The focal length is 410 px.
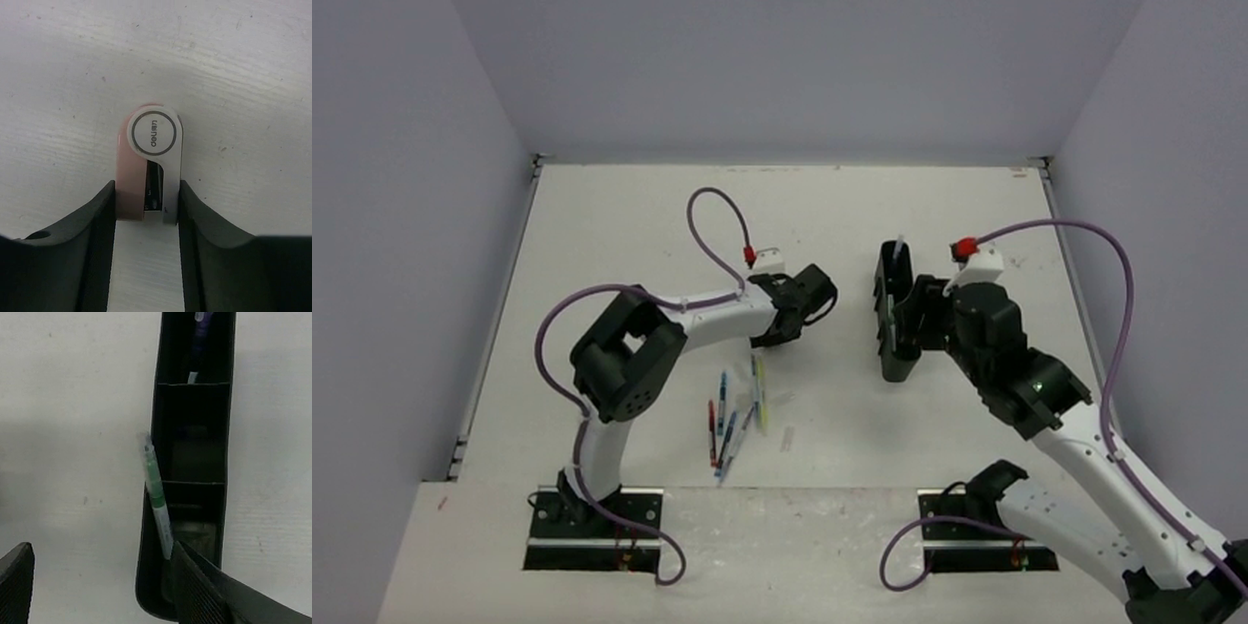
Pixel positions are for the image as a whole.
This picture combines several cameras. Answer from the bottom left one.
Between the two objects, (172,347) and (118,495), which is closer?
(172,347)

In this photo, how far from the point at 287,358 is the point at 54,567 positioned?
0.922 feet

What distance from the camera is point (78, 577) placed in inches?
14.18

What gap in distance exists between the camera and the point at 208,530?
0.35 metres

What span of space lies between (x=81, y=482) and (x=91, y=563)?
0.250 ft

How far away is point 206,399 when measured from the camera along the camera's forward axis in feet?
1.01

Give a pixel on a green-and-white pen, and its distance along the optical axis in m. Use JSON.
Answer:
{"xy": [156, 496], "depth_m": 0.268}

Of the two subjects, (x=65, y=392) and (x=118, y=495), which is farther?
(x=65, y=392)

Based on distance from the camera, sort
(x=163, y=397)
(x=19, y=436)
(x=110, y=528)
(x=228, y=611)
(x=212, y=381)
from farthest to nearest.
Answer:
(x=19, y=436)
(x=110, y=528)
(x=212, y=381)
(x=163, y=397)
(x=228, y=611)

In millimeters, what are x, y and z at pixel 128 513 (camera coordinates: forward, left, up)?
(369, 25, -41)

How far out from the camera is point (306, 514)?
0.35 metres

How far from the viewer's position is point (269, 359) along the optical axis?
39.0 centimetres

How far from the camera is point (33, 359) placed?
1.413ft

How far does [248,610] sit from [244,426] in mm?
303

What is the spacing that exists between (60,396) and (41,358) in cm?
5.2

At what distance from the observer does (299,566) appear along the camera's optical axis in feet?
1.10

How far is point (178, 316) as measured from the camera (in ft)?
1.05

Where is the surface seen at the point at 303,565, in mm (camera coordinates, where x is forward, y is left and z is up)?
(337, -115, -78)
